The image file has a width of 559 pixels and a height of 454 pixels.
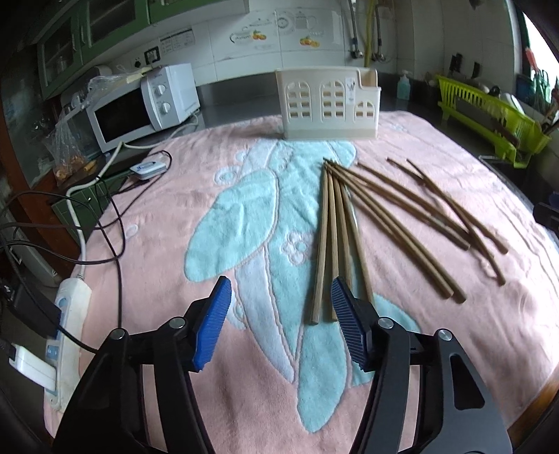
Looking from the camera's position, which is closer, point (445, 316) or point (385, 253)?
point (445, 316)

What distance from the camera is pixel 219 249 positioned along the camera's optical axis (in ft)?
0.706

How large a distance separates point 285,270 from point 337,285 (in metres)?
0.087

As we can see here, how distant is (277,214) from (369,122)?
280mm

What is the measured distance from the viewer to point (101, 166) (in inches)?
23.47

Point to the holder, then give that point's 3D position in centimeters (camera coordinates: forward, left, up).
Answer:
(328,104), at (34.0, -8.5, 22.0)

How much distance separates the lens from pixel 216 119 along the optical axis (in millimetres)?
671

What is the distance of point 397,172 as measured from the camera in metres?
0.287

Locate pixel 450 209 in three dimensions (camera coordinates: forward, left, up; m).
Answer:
(0.221, -0.224, 0.022)

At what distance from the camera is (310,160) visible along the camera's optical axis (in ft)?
1.081

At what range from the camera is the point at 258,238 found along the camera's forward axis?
22.3cm

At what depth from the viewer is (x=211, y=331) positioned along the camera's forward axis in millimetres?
82

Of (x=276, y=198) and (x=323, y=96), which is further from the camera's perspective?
(x=323, y=96)

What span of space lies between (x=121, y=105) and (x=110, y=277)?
0.773 metres

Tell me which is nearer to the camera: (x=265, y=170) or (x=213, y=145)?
(x=265, y=170)

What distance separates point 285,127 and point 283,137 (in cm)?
3.3

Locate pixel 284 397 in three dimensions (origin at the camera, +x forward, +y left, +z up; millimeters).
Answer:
(112, -2, -118)

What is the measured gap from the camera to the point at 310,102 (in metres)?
0.339
